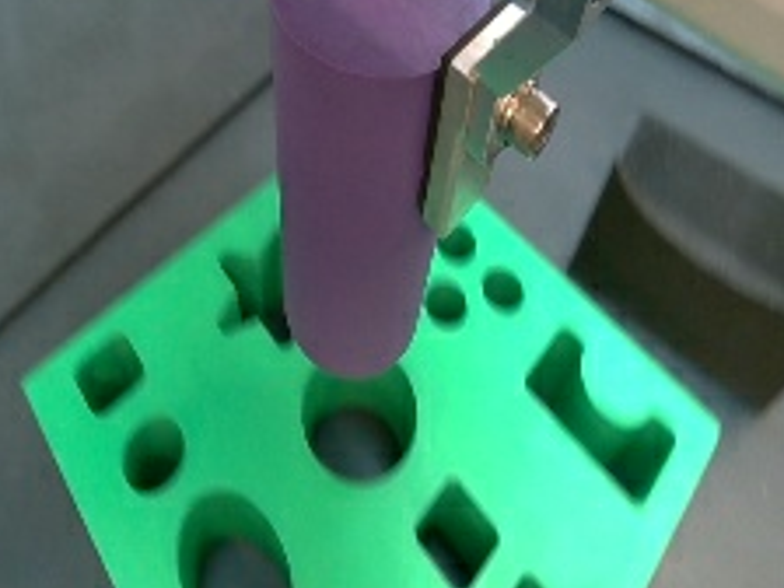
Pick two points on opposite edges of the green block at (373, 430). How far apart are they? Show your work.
Physical span ≈ 30.5 cm
Edges: (47, 430), (715, 430)
Span in the image = 715 - 47 = 668 px
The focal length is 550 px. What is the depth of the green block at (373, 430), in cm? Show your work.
Depth = focal length × physical span / span in the image = 550 × 30.5 / 668 = 25.1 cm
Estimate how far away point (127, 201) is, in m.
0.37
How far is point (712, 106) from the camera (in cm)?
44.3
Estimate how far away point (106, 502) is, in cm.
22.9
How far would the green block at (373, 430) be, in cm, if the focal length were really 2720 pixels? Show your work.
Depth = focal length × physical span / span in the image = 2720 × 30.5 / 668 = 124.2 cm
